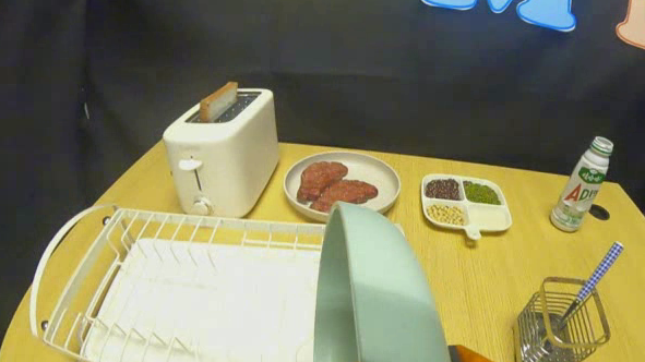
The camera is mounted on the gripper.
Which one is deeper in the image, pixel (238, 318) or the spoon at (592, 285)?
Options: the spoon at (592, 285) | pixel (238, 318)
pixel (238, 318)
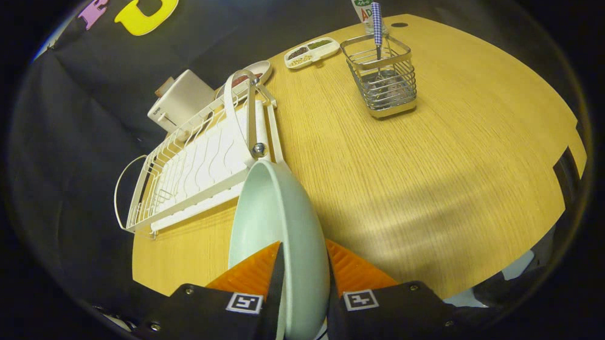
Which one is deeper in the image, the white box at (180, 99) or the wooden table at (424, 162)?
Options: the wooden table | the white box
the white box
